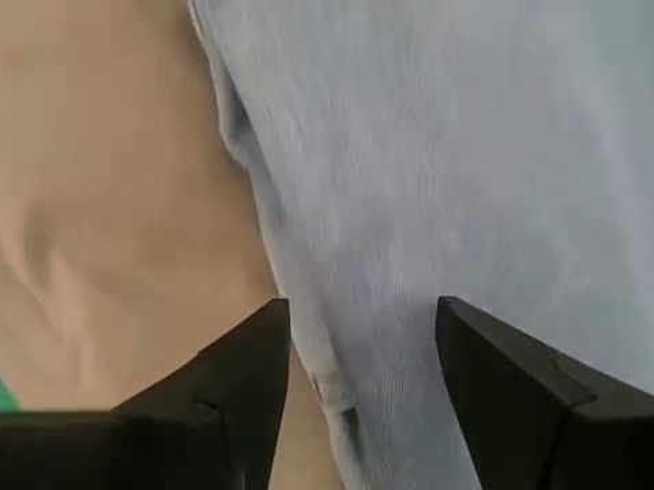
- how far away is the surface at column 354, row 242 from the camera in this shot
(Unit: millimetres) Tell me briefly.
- Somewhere near 120 mm.
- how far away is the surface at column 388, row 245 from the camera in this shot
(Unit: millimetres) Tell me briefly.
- Somewhere near 122 mm.
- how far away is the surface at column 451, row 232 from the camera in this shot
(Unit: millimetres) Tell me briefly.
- Somewhere near 125 mm.
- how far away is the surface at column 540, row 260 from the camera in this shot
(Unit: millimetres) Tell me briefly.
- Somewhere near 129 mm.
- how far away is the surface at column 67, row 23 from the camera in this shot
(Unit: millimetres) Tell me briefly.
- Somewhere near 136 mm.
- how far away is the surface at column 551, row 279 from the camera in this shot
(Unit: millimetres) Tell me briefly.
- Somewhere near 130 mm.
